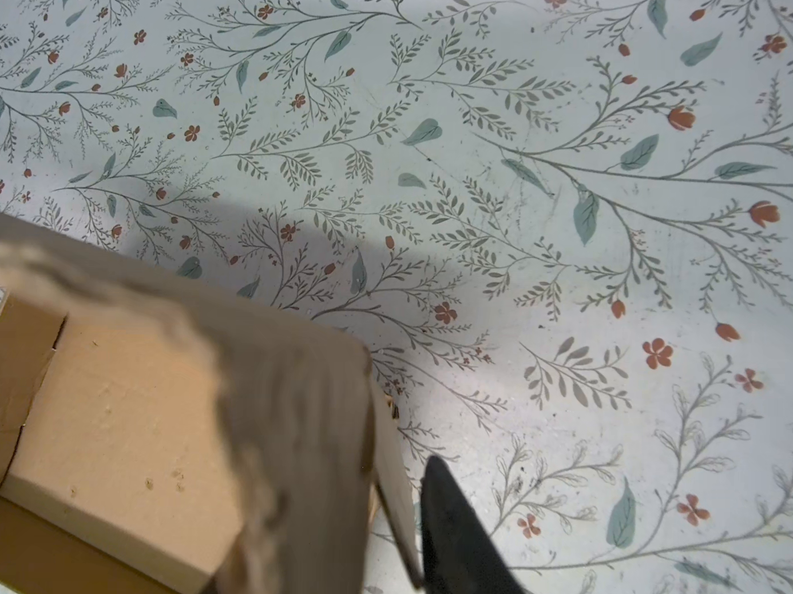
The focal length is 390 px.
Prompt: How far off is the cardboard box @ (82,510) from the hand's fingertips in cm?
Response: Approximately 29.5 centimetres.

